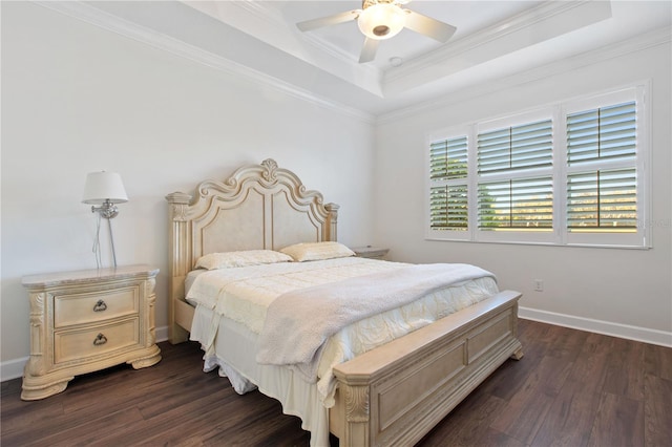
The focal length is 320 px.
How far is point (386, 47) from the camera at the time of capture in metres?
3.61

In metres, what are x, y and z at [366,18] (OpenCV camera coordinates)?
(0.20, -1.34, 2.11)

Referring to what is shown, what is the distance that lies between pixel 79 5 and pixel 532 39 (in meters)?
3.90

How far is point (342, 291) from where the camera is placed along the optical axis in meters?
1.79

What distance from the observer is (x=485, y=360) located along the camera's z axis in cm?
220

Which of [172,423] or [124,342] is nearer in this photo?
[172,423]

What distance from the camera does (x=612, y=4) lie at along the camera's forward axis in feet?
8.34

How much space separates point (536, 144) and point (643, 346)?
2152 mm

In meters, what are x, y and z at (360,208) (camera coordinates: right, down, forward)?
(0.38, -0.23, 4.95)

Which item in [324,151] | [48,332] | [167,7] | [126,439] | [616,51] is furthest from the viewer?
[324,151]

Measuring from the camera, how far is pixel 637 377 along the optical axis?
2281mm

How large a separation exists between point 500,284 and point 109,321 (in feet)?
12.8

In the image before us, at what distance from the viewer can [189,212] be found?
9.87 feet

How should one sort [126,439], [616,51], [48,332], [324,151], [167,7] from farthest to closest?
[324,151], [616,51], [167,7], [48,332], [126,439]

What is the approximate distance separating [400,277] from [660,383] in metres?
1.91

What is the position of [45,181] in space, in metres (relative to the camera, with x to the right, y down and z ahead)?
(-2.18, -0.32, 2.42)

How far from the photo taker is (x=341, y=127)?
4672mm

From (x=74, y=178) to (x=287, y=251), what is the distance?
6.45 ft

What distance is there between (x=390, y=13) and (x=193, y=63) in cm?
206

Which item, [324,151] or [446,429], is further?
[324,151]

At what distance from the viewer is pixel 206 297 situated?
7.97 ft

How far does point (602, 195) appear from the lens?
3.14 metres

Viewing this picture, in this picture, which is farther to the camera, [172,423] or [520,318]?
[520,318]
